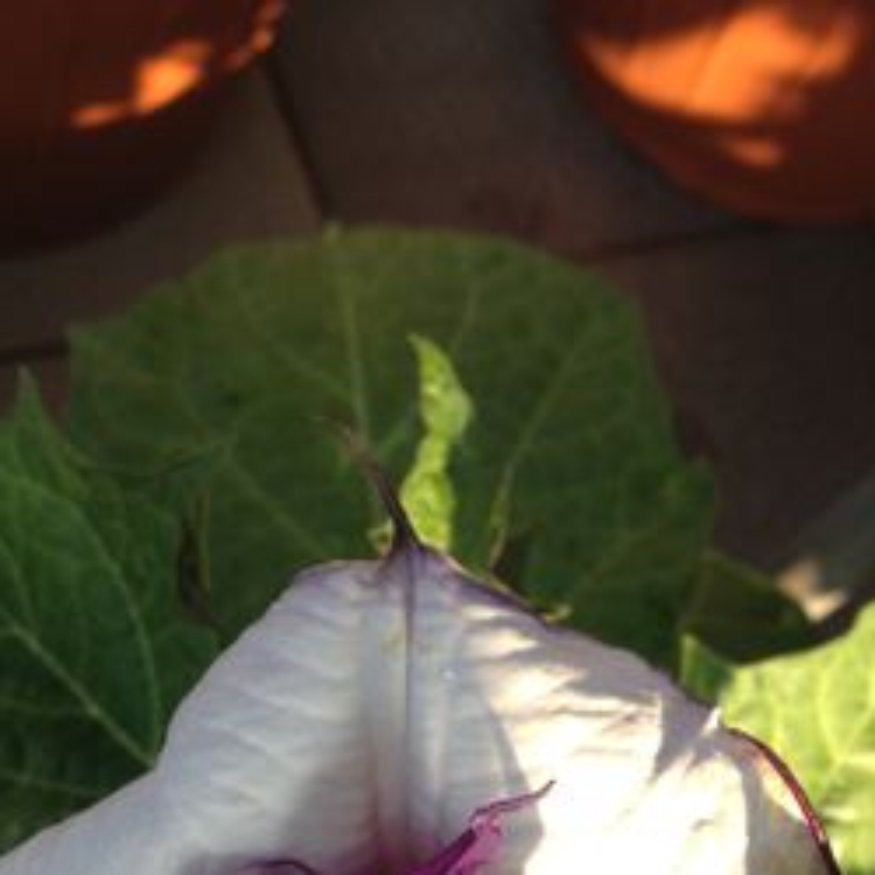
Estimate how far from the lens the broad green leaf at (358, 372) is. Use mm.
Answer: 521
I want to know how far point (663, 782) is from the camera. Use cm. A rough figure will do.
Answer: 35
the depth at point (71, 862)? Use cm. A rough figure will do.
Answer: 34
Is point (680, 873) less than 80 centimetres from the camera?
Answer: yes
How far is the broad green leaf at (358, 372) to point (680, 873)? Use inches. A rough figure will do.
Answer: 7
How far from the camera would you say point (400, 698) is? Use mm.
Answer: 348
